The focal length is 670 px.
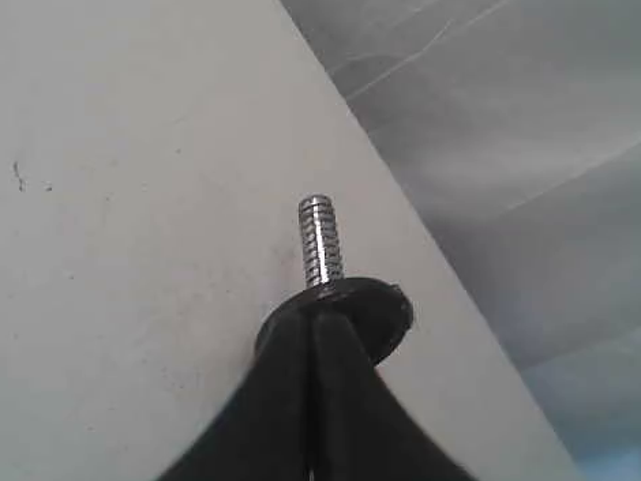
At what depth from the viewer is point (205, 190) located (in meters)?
0.407

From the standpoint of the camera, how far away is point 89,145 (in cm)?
33.2

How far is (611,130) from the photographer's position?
2.339 ft

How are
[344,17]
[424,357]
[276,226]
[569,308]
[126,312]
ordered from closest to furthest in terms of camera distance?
[126,312], [276,226], [424,357], [344,17], [569,308]

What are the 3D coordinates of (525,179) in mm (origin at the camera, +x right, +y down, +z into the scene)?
(232, -70, 767)

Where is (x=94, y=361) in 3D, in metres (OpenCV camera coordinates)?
(-0.094, 0.050, 0.282)

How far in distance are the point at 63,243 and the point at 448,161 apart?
1.830ft

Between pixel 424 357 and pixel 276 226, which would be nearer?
pixel 276 226

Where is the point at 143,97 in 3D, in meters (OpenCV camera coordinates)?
(-0.105, -0.085, 0.391)

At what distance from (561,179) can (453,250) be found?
0.502ft

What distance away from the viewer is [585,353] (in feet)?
2.874

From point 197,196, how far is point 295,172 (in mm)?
149

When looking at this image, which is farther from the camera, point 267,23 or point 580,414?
point 580,414

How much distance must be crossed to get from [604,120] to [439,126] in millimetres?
169

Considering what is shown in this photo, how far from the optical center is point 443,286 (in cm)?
74.2

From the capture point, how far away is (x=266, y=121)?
52.7 centimetres

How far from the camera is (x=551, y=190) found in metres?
0.766

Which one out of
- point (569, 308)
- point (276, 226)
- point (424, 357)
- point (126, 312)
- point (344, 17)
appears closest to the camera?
point (126, 312)

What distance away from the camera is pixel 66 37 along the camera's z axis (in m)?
0.351

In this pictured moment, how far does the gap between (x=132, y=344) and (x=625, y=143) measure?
0.597m

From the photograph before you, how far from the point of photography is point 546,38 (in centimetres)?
68.0

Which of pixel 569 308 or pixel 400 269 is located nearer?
pixel 400 269

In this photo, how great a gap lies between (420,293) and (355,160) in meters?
0.145
